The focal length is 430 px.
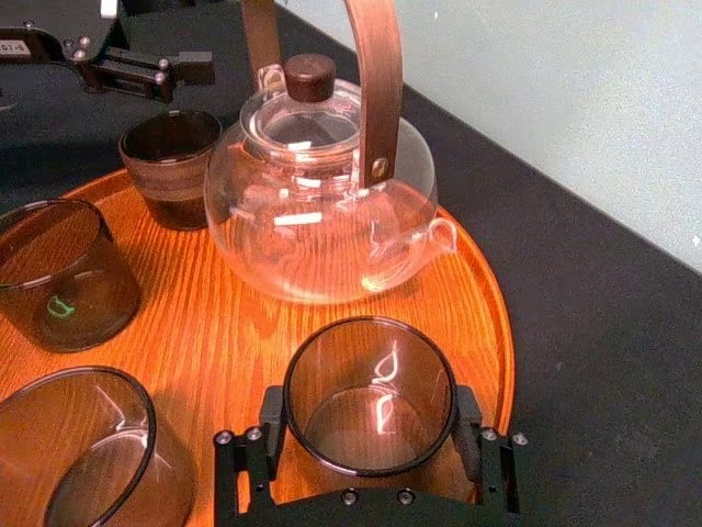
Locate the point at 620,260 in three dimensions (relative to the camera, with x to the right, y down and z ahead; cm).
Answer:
(18.3, -0.7, 29.4)

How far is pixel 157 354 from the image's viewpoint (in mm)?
246

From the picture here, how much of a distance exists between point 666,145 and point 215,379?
0.311m

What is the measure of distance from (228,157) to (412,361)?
6.06 inches

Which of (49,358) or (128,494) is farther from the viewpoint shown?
(49,358)

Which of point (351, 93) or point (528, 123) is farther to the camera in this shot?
point (528, 123)

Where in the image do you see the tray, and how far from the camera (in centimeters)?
[221,331], 25.6 centimeters

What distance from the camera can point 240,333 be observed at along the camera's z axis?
0.255 metres

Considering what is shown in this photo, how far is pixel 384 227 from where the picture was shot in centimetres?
22.3

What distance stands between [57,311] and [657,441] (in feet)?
1.019

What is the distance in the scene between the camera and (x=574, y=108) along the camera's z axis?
320 millimetres

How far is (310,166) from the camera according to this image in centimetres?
21.9

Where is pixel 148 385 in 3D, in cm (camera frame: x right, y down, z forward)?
(-11.1, 6.2, 23.2)

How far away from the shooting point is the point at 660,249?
0.986ft

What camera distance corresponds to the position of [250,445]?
151 mm

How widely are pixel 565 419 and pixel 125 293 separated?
0.253 metres

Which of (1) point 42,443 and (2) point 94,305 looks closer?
(1) point 42,443

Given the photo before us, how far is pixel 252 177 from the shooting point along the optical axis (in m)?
0.232

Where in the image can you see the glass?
(370, 363)
